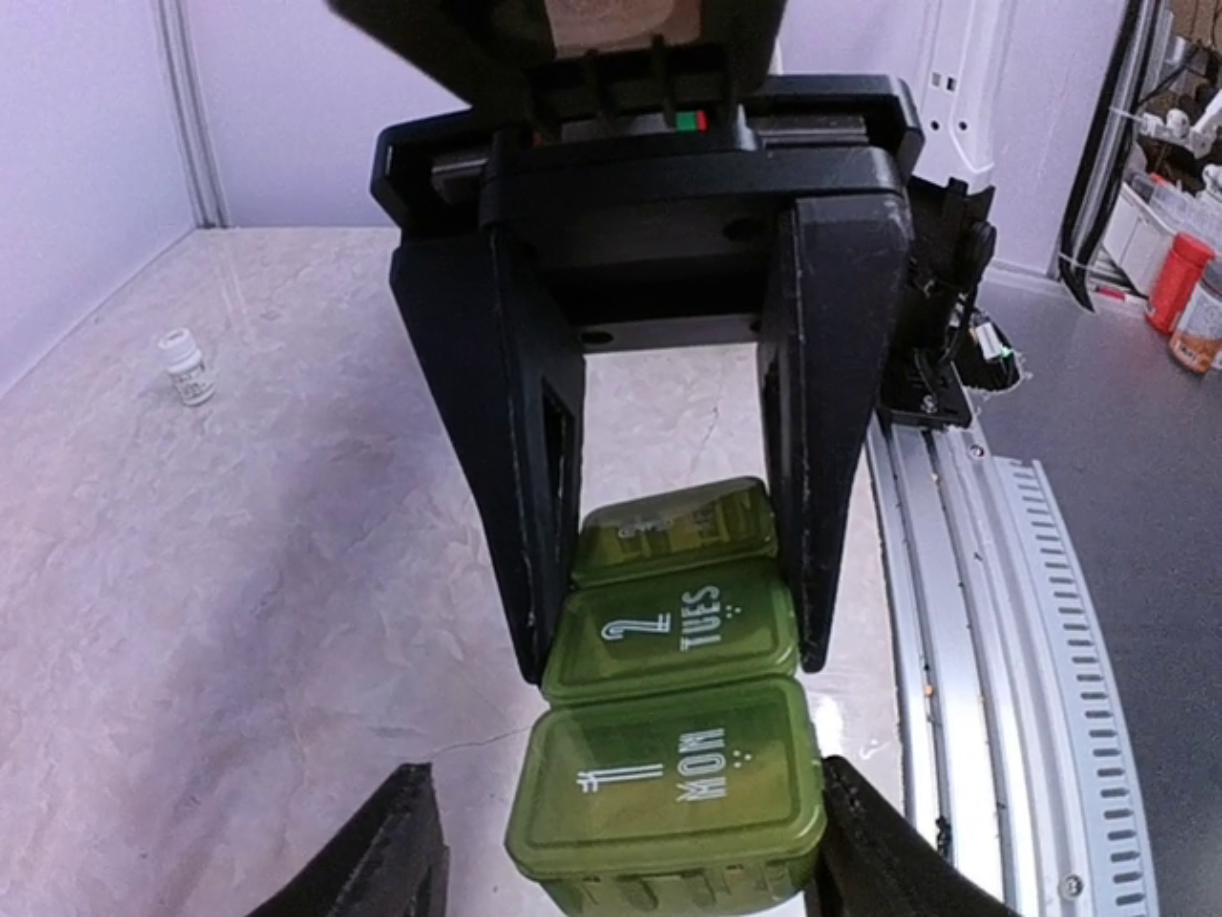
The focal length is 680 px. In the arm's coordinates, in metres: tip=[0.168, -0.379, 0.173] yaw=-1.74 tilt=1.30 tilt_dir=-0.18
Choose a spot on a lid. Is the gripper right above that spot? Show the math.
Lid: pixel (690, 782)
Spot straight below the gripper: (621, 793)
Gap right in the picture ≈ 0.008 m
Gap up in the picture ≈ -0.005 m
Picture right, in the arm's axes = (cos(yaw), sin(yaw)) = (cos(-1.74), sin(-1.74)) = (-0.168, -0.986)
Picture up, in the arm's axes = (-sin(yaw), cos(yaw)) = (0.986, -0.168)
Move = gap right · picture right + gap up · picture up = 0.008 · (-0.168, -0.986) + (-0.005) · (0.986, -0.168) = (-0.006, -0.007) m
Goal = tip + move = (0.168, -0.379) + (-0.006, -0.007) = (0.162, -0.386) m
Length of the move = √((-0.006)² + (-0.007)²) = 0.009 m
Lined up (within 0.02 m)? 0.009 < 0.02, so yes
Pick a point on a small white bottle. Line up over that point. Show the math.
Small white bottle: pixel (184, 363)
Spot straight below the gripper: (621, 793)
Gap right in the picture ≈ -0.294 m
Gap up in the picture ≈ 0.310 m
Picture right, in the arm's axes = (cos(yaw), sin(yaw)) = (cos(-1.74), sin(-1.74)) = (-0.168, -0.986)
Picture up, in the arm's axes = (-sin(yaw), cos(yaw)) = (0.986, -0.168)
Move = gap right · picture right + gap up · picture up = -0.294 · (-0.168, -0.986) + 0.310 · (0.986, -0.168) = (0.355, 0.238) m
Goal = tip + move = (0.168, -0.379) + (0.355, 0.238) = (0.523, -0.141) m
Length of the move = √(0.355² + 0.238²) = 0.427 m
Lined up before the move (within 0.02 m)? 0.427 ≥ 0.02, so no
